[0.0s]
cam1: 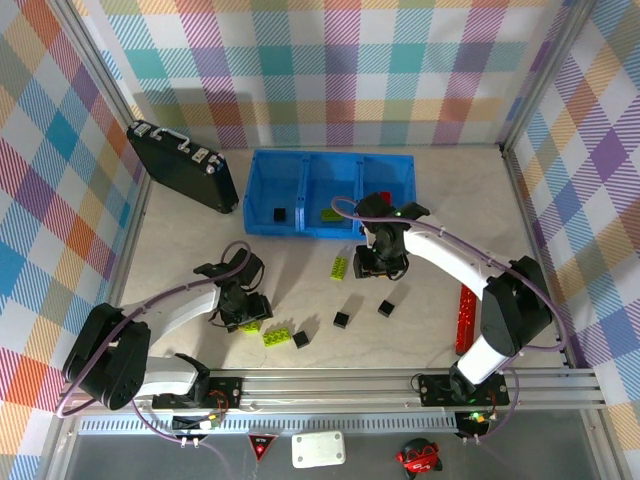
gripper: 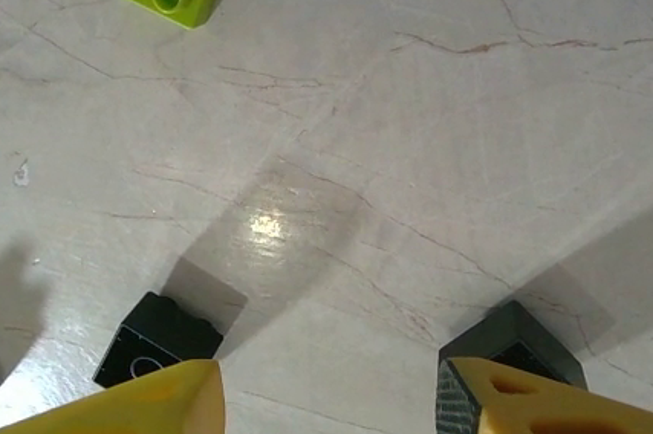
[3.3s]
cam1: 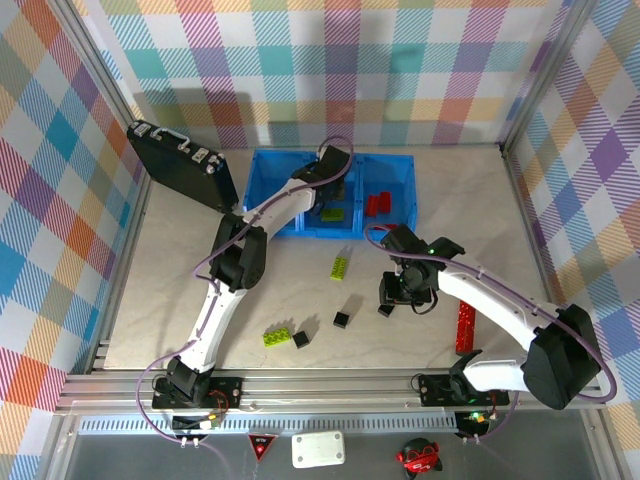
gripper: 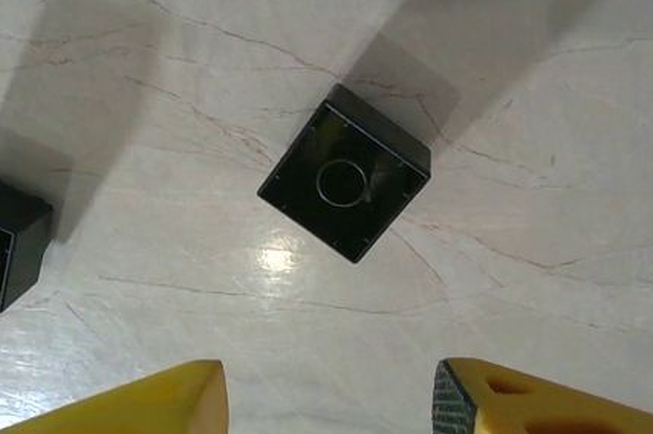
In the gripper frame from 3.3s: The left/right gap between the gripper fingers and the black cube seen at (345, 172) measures 0.004 meters right.
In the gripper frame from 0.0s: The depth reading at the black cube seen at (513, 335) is 0.168 meters.
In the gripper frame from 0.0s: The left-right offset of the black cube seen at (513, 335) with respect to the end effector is 0.052 meters right.
